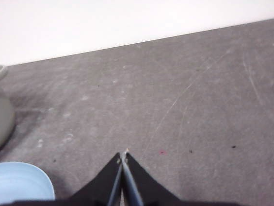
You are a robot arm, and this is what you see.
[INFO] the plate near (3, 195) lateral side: left
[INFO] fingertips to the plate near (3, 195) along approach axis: 4.4 inches
